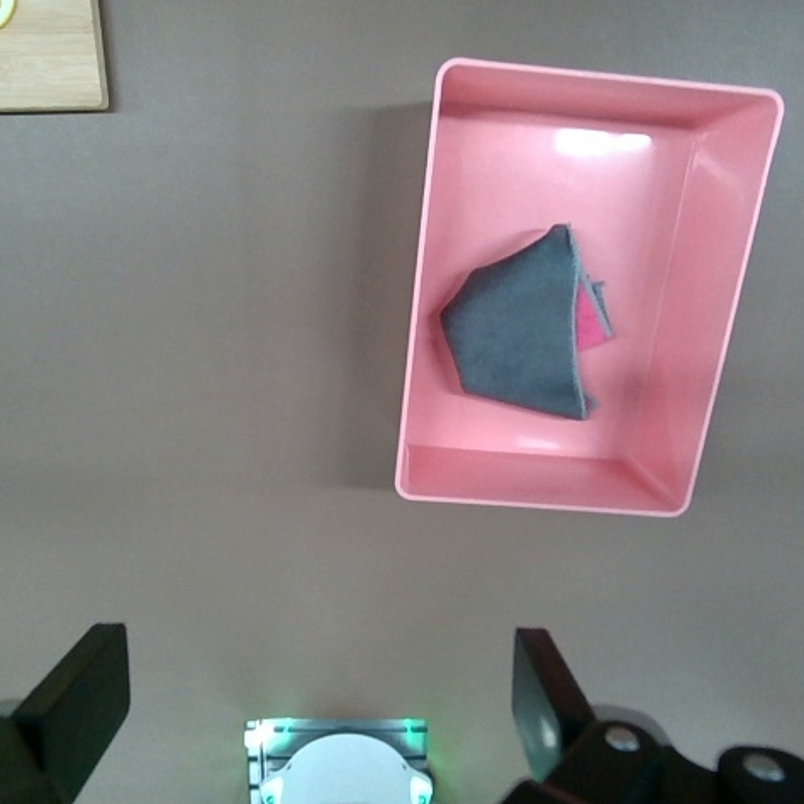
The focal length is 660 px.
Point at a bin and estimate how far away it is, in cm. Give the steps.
Pixel: (714, 285)
Edge pixels: (565, 508), (610, 75)
Span in the image = √((610 − 565)² + (508 − 75)²) = 435 px
True span ≈ 32.5 cm
Depth = focal length × true span / span in the image = 660 × 32.5 / 435 = 49.3 cm
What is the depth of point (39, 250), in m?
0.562
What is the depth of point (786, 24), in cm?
52.3
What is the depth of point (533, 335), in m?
0.549
